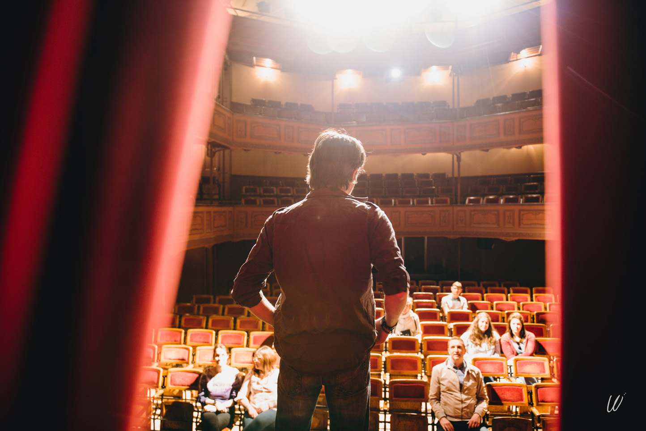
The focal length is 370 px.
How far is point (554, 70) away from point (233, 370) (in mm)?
3390

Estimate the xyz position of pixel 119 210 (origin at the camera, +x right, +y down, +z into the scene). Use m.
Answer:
(-0.57, -0.01, 1.02)

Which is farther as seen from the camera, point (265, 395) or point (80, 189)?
point (265, 395)

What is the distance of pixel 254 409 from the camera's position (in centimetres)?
299

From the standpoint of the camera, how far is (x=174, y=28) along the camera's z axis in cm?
114

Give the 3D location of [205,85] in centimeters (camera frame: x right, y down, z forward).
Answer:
(-242, -267, 754)

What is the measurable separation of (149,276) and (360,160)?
2.43 ft

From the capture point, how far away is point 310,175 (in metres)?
1.04

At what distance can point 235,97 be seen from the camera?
1262cm

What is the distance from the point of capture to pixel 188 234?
23.1ft

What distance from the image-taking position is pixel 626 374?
1.08m

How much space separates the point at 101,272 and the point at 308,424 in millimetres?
713

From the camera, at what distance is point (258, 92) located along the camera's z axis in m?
13.2

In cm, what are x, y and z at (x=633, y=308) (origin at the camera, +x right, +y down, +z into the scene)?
(89, 27, 104)

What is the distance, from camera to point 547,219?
860 cm

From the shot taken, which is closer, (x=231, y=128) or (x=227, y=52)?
(x=231, y=128)

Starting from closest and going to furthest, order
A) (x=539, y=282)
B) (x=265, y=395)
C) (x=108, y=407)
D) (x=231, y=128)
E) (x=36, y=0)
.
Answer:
(x=36, y=0) → (x=108, y=407) → (x=265, y=395) → (x=231, y=128) → (x=539, y=282)

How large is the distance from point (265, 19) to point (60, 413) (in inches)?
534

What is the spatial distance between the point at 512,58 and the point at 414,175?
17.3 ft

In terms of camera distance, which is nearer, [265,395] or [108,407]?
[108,407]

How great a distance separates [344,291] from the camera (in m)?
0.91

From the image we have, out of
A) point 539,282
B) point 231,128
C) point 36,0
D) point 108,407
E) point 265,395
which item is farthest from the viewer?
point 539,282

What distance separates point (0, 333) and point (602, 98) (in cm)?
175
